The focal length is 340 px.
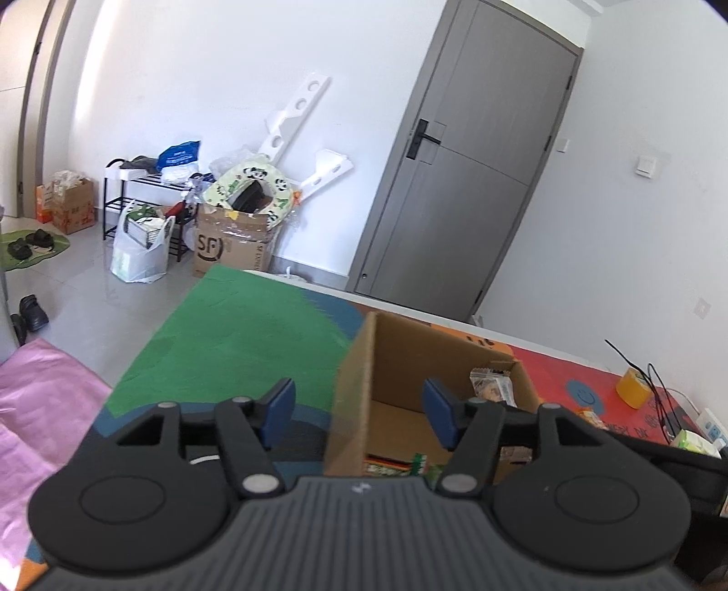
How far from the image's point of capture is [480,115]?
1.581 meters

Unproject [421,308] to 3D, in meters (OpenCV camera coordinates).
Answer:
(0.397, 0.026, 2.183)

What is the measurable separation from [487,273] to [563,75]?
4.599 ft

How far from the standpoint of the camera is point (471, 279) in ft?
6.831

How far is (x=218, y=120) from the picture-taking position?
1582mm

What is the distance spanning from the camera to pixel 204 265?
166.5cm

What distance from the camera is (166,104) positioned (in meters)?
1.501

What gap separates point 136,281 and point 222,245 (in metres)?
0.512

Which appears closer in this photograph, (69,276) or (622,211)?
(622,211)

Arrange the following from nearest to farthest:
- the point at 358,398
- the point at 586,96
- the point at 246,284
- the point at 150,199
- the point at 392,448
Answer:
1. the point at 358,398
2. the point at 392,448
3. the point at 246,284
4. the point at 586,96
5. the point at 150,199

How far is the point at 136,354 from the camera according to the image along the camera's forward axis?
1140 millimetres

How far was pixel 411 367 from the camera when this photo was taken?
0.310 metres

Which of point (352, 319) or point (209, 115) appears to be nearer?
point (352, 319)

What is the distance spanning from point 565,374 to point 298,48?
6.109 ft

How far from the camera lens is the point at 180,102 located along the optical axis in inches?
59.26

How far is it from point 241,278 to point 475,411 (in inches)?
16.96

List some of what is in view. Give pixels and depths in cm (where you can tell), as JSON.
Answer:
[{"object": "yellow tape roll", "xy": [633, 393], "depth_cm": 50.2}, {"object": "open cardboard box", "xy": [360, 364], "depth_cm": 24.1}, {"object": "power strip", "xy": [710, 421]}]

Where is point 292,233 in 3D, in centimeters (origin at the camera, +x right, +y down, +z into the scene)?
(-39.9, -41.5, 193.0)
